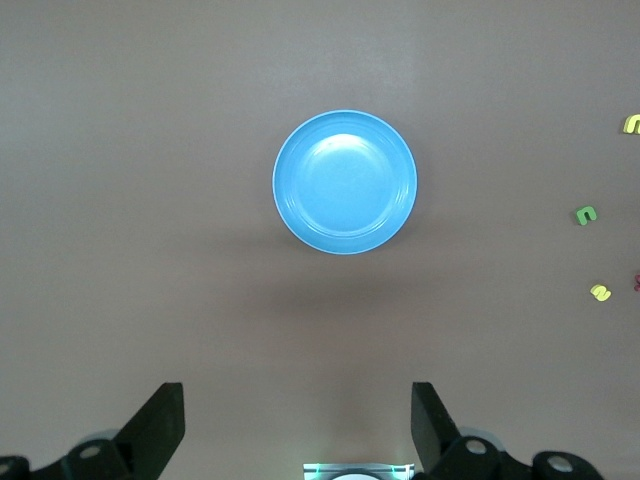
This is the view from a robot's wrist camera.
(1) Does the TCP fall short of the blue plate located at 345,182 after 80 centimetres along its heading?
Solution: no
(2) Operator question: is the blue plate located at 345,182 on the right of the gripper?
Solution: yes
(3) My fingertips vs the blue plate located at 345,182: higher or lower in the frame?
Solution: lower
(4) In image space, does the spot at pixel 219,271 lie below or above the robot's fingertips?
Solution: above
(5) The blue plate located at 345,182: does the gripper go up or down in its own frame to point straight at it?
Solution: up
